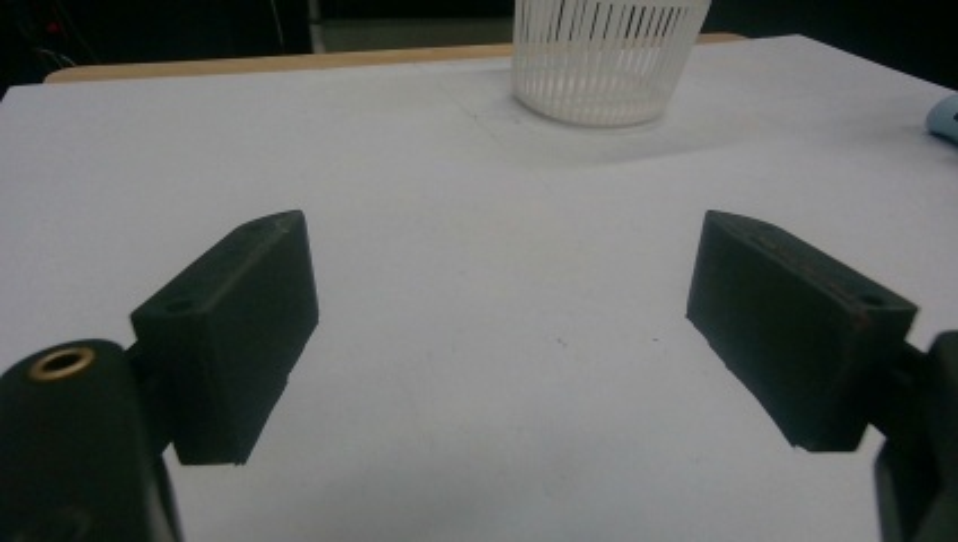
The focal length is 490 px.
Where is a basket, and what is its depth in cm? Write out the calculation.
Pixel: (599, 55)
Edges: (514, 63), (683, 63)
Size in pixels = 683 - 514 = 169 px
Actual size ~ 11.8 cm
Depth = focal length * actual size / size in pixels = 490 * 11.8 / 169 = 34.2 cm
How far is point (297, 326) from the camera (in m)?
0.092
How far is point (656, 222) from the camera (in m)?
0.265
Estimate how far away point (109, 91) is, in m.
0.329
